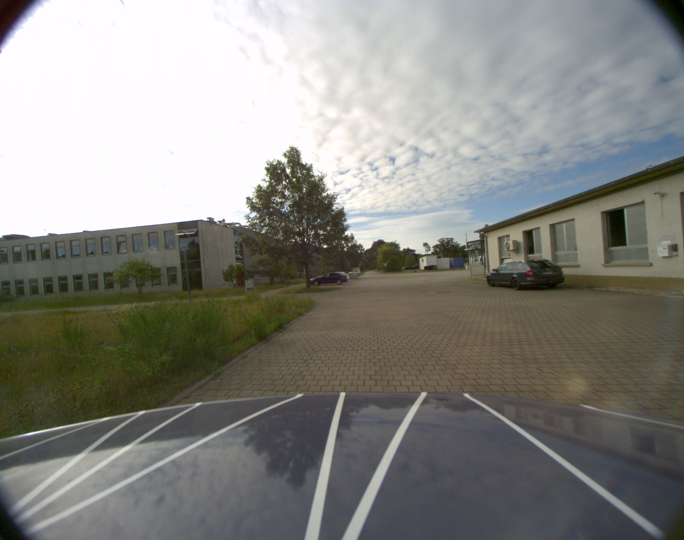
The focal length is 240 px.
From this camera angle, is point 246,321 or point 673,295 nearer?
point 246,321

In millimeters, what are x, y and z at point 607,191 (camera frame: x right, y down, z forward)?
(10441, -3218, 9488)

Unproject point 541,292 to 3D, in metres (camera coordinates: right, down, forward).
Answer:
(9.29, 0.90, 11.24)

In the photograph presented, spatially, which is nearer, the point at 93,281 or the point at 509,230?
the point at 509,230

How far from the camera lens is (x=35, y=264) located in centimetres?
2783

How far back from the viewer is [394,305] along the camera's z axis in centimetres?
1068

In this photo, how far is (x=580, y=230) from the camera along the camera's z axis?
11.3 meters

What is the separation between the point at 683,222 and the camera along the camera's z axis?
7.61m

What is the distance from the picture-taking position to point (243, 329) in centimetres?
555

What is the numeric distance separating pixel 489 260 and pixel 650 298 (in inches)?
491

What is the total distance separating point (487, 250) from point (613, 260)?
10.4 meters

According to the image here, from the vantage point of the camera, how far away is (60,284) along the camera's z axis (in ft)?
90.4

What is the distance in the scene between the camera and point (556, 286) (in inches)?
440

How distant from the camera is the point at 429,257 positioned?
2314 inches

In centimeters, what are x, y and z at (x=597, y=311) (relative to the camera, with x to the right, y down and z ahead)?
(716, 109, 678)

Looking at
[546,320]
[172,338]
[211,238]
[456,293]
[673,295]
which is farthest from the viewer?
[211,238]

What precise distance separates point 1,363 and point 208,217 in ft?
116

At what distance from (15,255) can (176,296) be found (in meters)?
25.0

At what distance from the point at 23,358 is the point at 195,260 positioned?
85.7ft

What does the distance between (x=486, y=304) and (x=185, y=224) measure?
28485 millimetres

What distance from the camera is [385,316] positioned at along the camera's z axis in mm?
8132

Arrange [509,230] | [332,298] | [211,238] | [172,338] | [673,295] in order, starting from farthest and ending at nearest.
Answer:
[211,238], [509,230], [332,298], [673,295], [172,338]

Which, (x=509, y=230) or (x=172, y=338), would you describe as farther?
(x=509, y=230)
